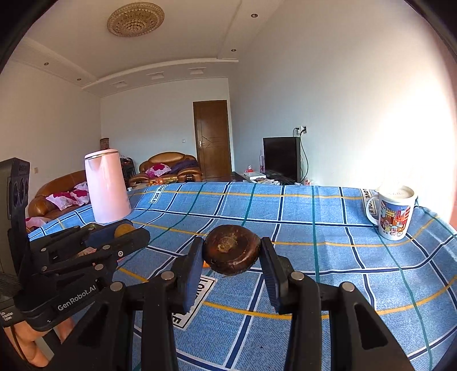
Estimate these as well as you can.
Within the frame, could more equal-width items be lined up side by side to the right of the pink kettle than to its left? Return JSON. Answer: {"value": "yes"}
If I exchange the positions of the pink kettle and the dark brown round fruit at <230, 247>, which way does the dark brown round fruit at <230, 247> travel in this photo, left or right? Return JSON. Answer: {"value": "left"}
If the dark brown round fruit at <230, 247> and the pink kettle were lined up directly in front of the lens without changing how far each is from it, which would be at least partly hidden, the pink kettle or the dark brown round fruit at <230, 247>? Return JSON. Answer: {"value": "the pink kettle"}
